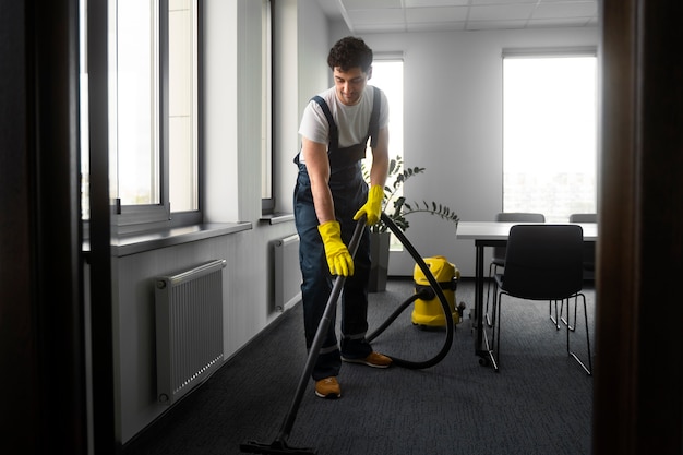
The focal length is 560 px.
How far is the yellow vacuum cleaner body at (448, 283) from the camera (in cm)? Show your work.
Edge pixels: (436, 255), (436, 328)
Real size ≈ 39.8 cm
Apparent size = 328 − 255 = 73 px
Distance from the camera = focal length × real size / apparent size = 560 × 39.8 / 73 = 305.3 cm
